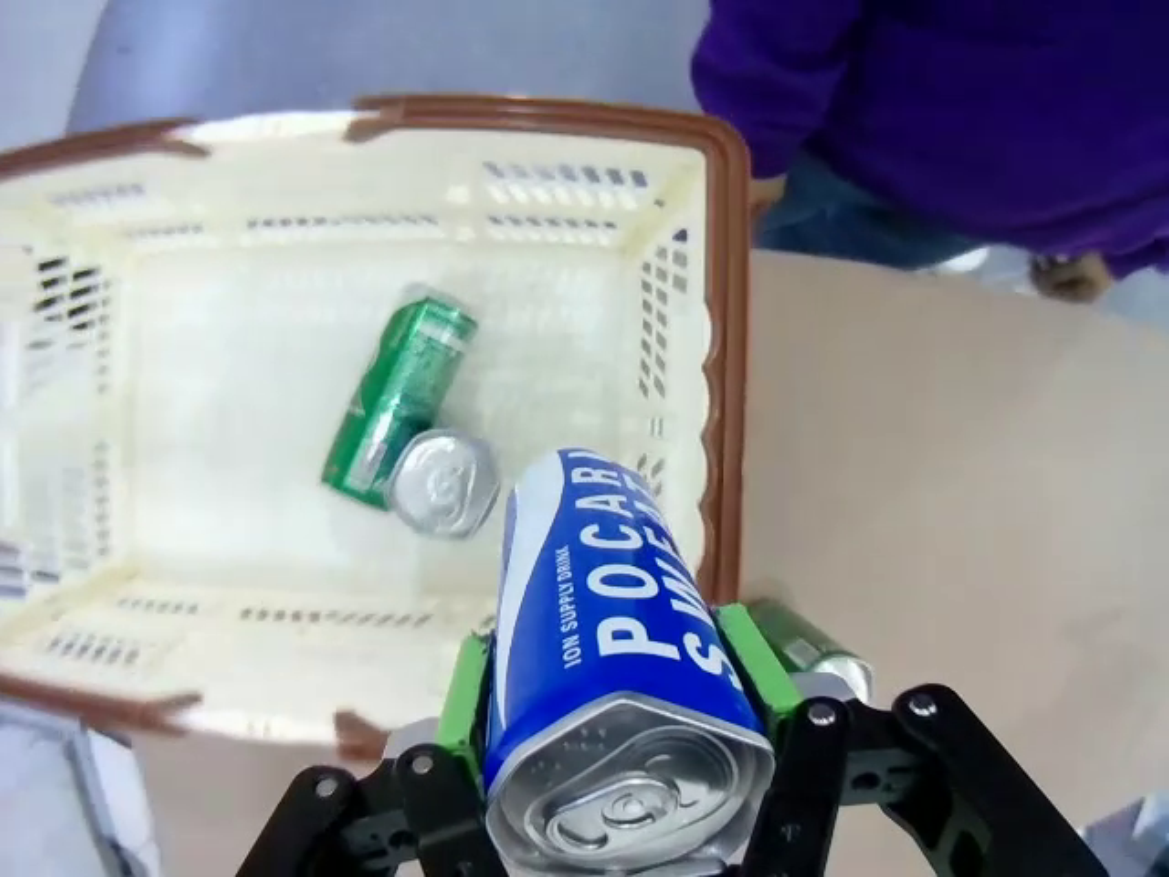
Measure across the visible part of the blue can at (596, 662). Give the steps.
Actual size: about 4.4 cm
Opposite edges: (492, 662), (731, 662)
Size in pixels = 731 - 492 = 239 px
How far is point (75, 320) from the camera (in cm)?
31.8
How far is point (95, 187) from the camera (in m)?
0.237
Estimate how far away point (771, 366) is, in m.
0.452
